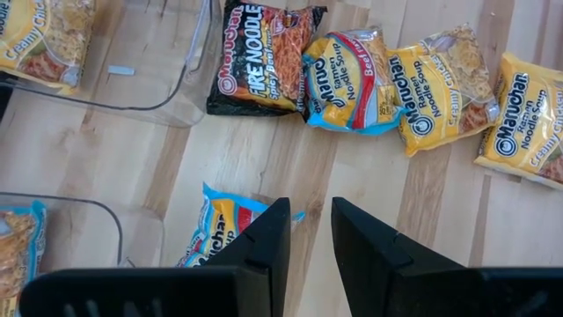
Question: To reach the light blue packet @ (x=215, y=231), how far do I go left or right, up or down, forward or back? Use a full sentence.
Answer: For the tool tip to get to the light blue packet @ (x=215, y=231), move it 8 centimeters to the left, 11 centimeters down and 15 centimeters forward.

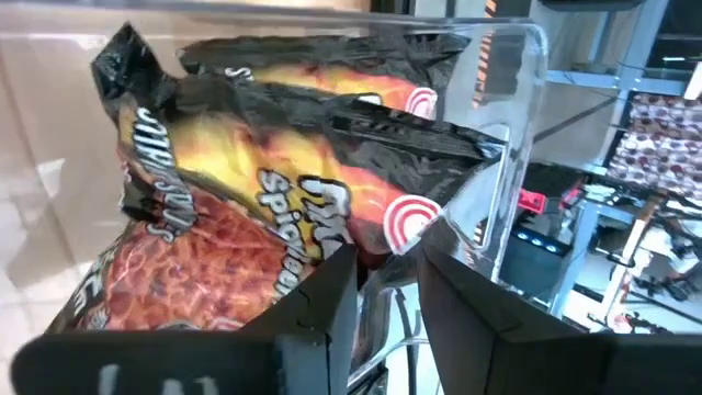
Question: To reach the black-red packet @ (x=275, y=209), how far do I go left or right, up or down, forward or back? Use a full sentence.
Answer: For the tool tip to get to the black-red packet @ (x=275, y=209), move it 3 centimeters to the left, 1 centimeter up and 1 centimeter forward.

